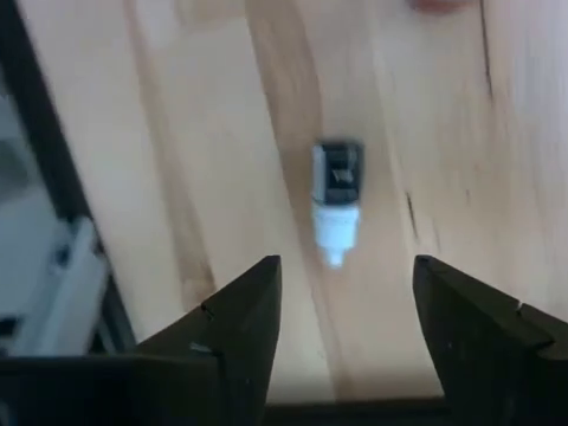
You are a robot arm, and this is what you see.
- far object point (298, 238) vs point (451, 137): point (298, 238)
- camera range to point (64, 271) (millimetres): 180
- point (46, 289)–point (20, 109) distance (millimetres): 82
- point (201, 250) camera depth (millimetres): 179
